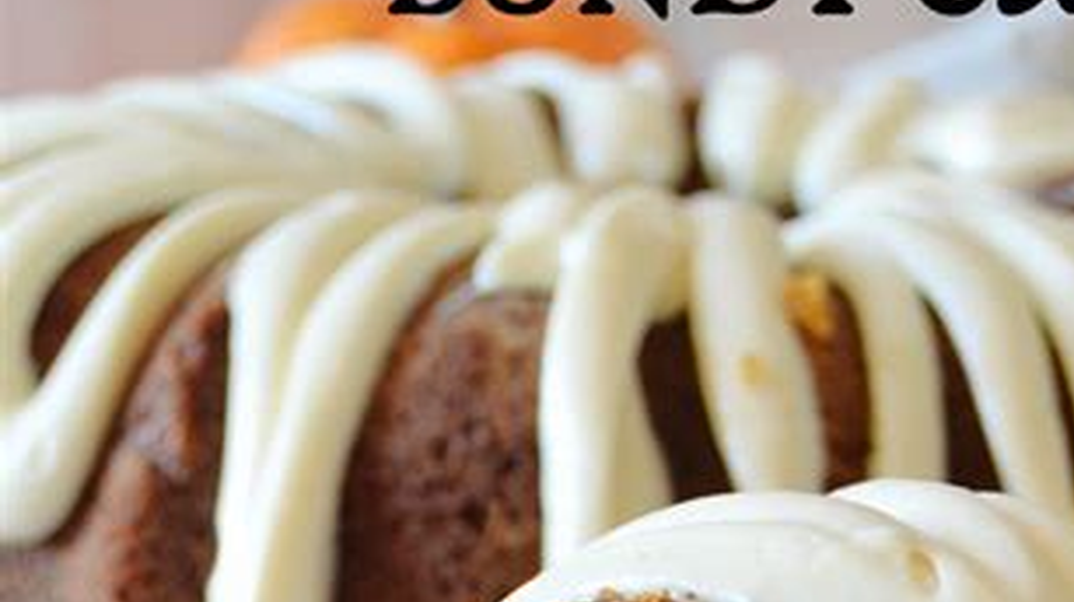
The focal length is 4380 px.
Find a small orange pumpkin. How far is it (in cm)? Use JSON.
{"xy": [439, 29], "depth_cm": 78.4}
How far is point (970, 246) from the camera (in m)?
0.530
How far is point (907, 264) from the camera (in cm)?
52.8
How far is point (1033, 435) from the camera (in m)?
0.514
